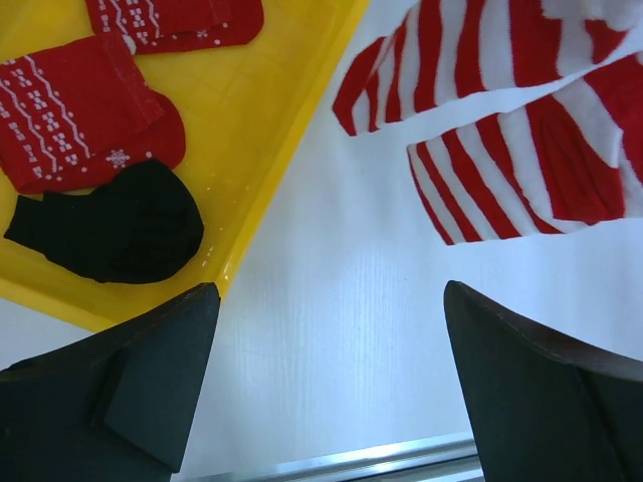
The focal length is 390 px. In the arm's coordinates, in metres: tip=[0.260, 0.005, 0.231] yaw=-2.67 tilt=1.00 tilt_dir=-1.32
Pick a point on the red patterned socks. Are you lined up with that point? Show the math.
Red patterned socks: pixel (81, 121)
Where the gripper would land if lowered vertically: (256, 285)
Error right in the picture ≈ -0.139 m
Error up in the picture ≈ 0.127 m
Picture right, in the arm's axes = (cos(yaw), sin(yaw)) = (cos(-2.67), sin(-2.67)) = (-0.891, -0.454)
Picture up, in the arm's axes = (-sin(yaw), cos(yaw)) = (0.454, -0.891)
Move = error right · picture right + error up · picture up = -0.139 · (-0.891, -0.454) + 0.127 · (0.454, -0.891) = (0.182, -0.050) m
Target = tip + move = (0.260, 0.005) + (0.182, -0.050) = (0.442, -0.045) m
Distance to move = √(0.182² + (-0.050)²) = 0.189 m
Lined up (within 0.02 m)? 0.189 ≥ 0.02, so no
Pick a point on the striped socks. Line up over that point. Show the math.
Striped socks: pixel (521, 152)
Where the gripper would land if lowered vertically: (256, 285)
Error right in the picture ≈ 0.125 m
Error up in the picture ≈ 0.076 m
Picture right, in the arm's axes = (cos(yaw), sin(yaw)) = (cos(-2.67), sin(-2.67)) = (-0.891, -0.454)
Picture up, in the arm's axes = (-sin(yaw), cos(yaw)) = (0.454, -0.891)
Move = error right · picture right + error up · picture up = 0.125 · (-0.891, -0.454) + 0.076 · (0.454, -0.891) = (-0.077, -0.124) m
Target = tip + move = (0.260, 0.005) + (-0.077, -0.124) = (0.183, -0.119) m
Distance to move = √((-0.077)² + (-0.124)²) = 0.146 m
Lined up to begin with (within 0.02 m)? 0.146 ≥ 0.02, so no
